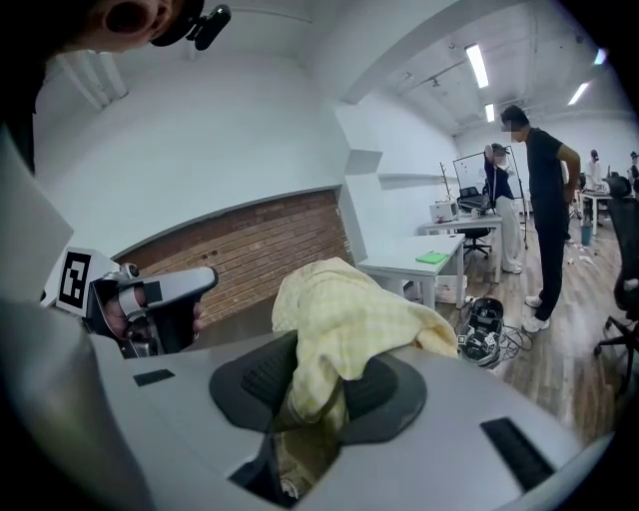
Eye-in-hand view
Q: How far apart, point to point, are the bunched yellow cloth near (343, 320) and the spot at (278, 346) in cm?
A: The bunched yellow cloth near (343, 320) and the spot at (278, 346) are 4.4 cm apart.
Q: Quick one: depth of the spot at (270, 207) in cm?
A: Looking through the camera, the spot at (270, 207) is about 103.9 cm away.
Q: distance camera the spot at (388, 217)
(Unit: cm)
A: The distance between the lens and the spot at (388, 217) is 135.0 cm.
